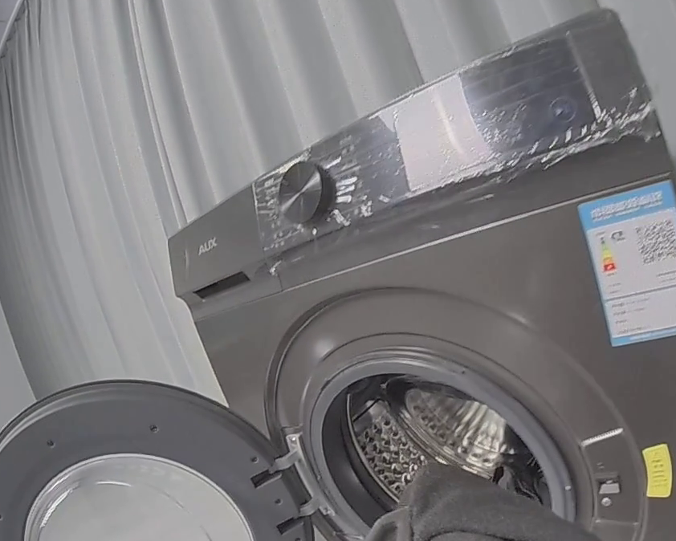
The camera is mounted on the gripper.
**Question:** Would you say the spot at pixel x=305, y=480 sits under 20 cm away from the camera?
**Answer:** No

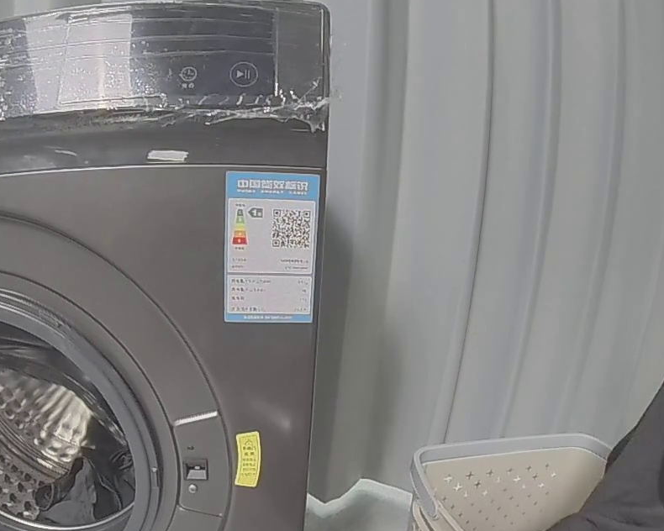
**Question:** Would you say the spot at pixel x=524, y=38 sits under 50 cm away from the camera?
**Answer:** No

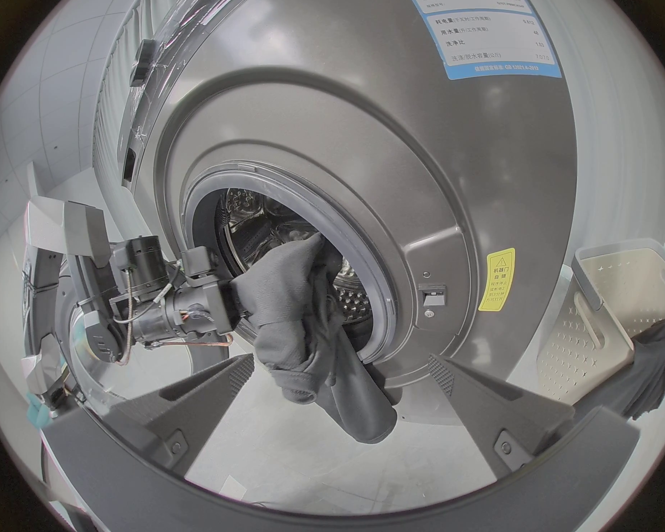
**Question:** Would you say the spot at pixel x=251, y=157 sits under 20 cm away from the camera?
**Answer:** Yes

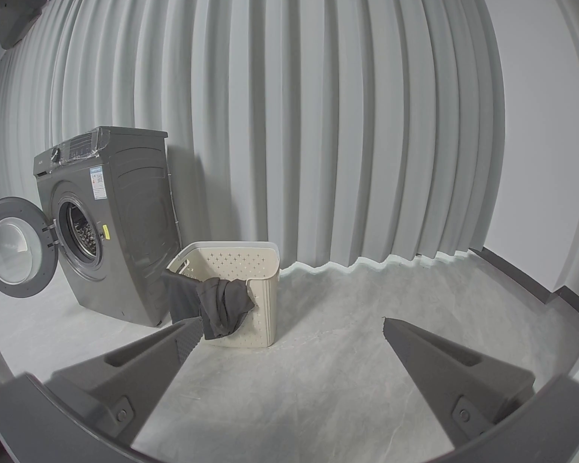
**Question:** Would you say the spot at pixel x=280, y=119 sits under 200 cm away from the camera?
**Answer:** Yes

